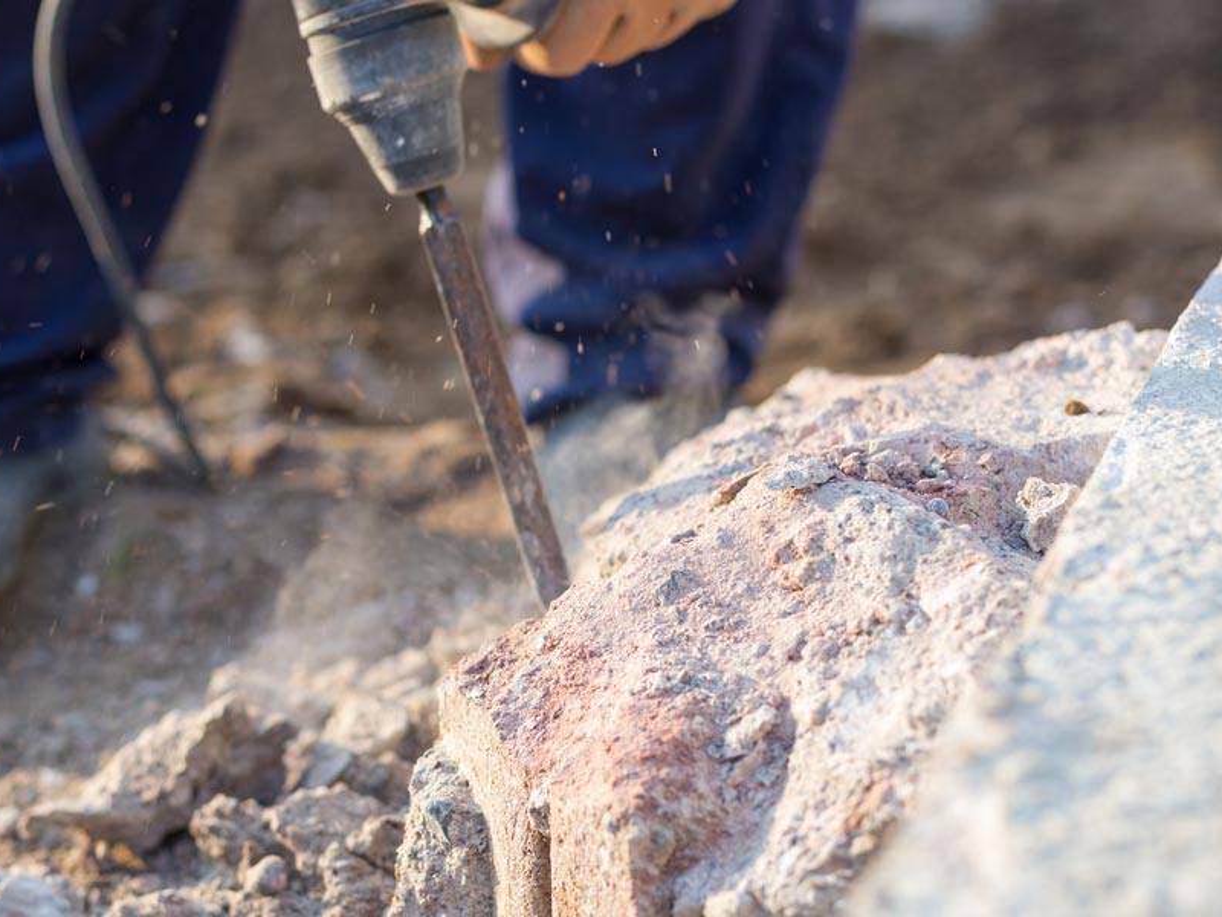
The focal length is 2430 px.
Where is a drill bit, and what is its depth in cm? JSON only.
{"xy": [492, 388], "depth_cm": 121.0}
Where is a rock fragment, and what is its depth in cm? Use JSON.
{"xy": [173, 774], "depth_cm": 122.1}
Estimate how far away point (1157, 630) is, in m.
0.895
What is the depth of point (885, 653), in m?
0.980
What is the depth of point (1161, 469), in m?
0.980
